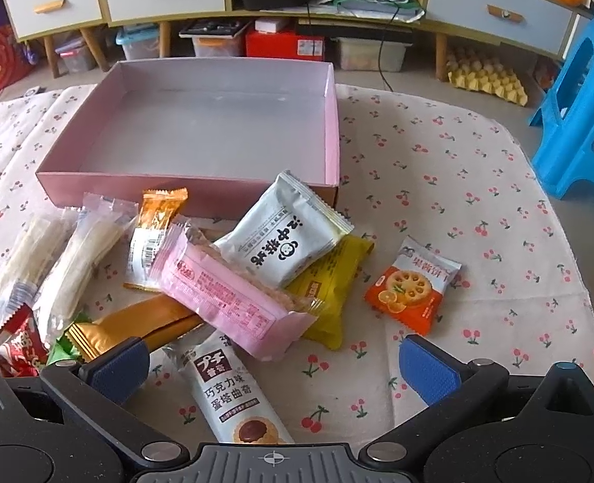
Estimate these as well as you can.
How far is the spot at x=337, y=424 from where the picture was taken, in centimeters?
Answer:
The spot at x=337, y=424 has a depth from the camera of 20.9 centimeters.
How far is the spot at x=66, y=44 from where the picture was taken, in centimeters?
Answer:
The spot at x=66, y=44 has a depth from the camera of 99.5 centimeters.
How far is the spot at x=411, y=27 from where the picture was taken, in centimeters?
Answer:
The spot at x=411, y=27 has a depth from the camera of 89.1 centimeters.
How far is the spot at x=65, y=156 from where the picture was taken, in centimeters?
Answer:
The spot at x=65, y=156 has a depth from the camera of 30.2 centimeters.
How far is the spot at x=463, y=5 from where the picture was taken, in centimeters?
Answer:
The spot at x=463, y=5 has a depth from the camera of 83.1 centimeters.
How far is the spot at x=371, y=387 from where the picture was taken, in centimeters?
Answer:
The spot at x=371, y=387 has a depth from the camera of 22.3 centimeters.
